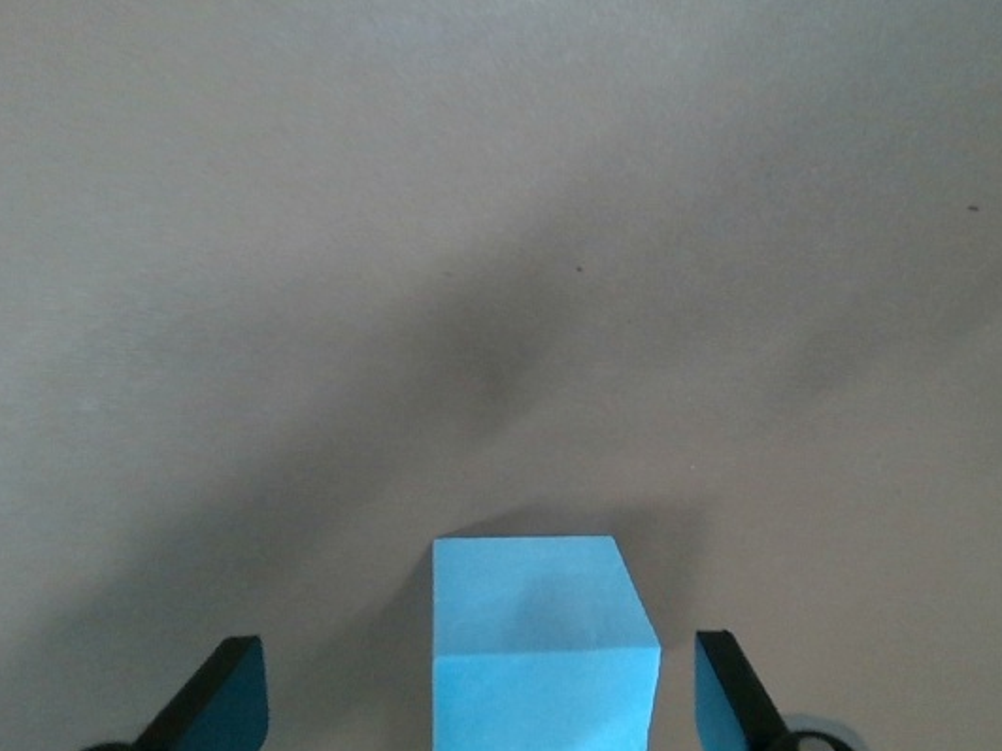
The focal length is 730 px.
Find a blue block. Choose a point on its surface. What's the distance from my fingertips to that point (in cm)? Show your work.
Where the fingertips would meet: at (481, 646), depth ≈ 16.4 cm
Blue block: at (544, 636), depth ≈ 18.8 cm
Forward = object depth - fingertip depth = 18.8 - 16.4 = 2.4 cm
Right of the fingertips ≈ 1.5 cm
Down from the fingertips ≈ 0.6 cm
Distance = √(forward² + right² + down²) = √(2.4² + 1.5² + 0.6²) = 2.9 cm
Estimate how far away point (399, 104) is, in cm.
20.0
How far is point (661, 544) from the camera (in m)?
0.254
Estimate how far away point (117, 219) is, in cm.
20.1
